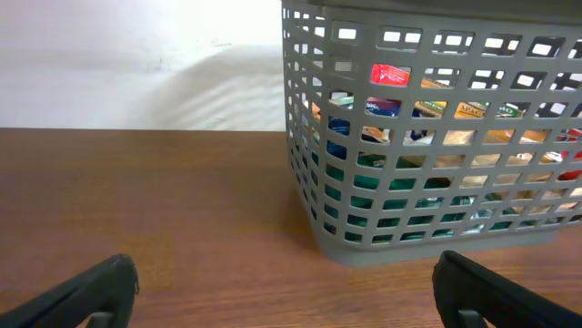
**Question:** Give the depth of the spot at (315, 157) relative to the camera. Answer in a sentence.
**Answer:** The depth is 28.9 cm.

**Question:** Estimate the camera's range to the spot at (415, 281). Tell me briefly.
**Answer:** 31.4 cm or so.

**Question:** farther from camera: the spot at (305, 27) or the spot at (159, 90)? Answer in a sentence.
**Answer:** I think the spot at (159, 90).

